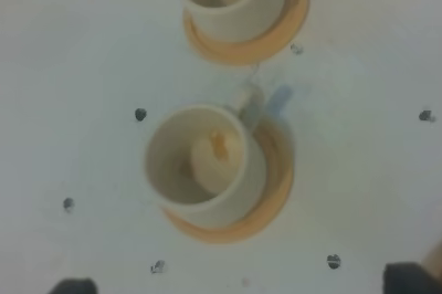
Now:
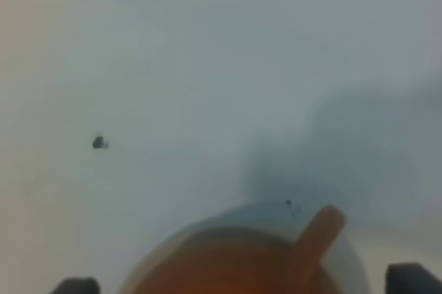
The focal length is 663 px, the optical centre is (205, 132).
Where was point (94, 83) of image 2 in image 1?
[431, 61]
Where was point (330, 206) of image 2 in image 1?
out of view
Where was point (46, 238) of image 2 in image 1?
[362, 191]
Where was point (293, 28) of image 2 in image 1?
out of view
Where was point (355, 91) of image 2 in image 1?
out of view
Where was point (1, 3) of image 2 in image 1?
out of view
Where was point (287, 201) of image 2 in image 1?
out of view
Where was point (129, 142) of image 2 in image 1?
out of view
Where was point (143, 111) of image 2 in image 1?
out of view
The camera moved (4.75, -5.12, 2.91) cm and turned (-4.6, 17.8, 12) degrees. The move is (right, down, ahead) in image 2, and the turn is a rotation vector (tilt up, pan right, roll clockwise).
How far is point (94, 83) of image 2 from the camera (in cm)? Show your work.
Same point in image 1: (431, 61)
Lens distortion: small
With the camera's turn undone = (431, 61) rotated by (4.6, -17.8, -12) degrees = (196, -11)
Parallax in x = 196 - 94 = 102 px
Pixels from centre = 196 - 205 = -9 px
Depth = (focal length * move right - pixels from centre * move ahead) / parallax = (663 * 4.75 - (-9) * 2.91) / 102 = (3149.25 - (-26.19)) / 102 = 3175.44 / 102 = 31.1 cm
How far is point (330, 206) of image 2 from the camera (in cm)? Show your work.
Same point in image 1: out of view, so can't triangulate
Depth ~ 29.5 cm
